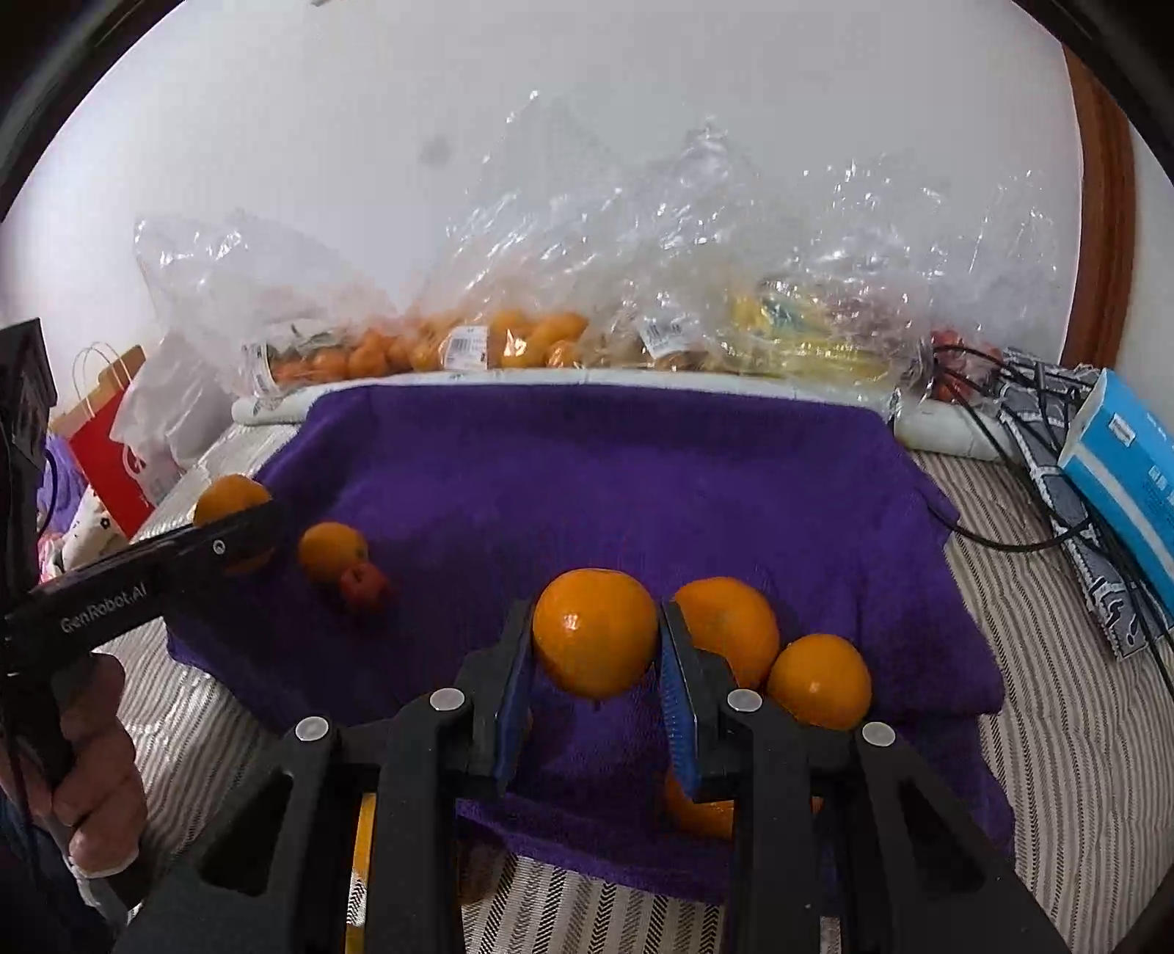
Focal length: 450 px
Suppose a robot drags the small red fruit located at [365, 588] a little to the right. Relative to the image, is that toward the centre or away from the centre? toward the centre
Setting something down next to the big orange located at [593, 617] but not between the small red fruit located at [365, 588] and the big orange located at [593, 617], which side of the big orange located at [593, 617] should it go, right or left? right
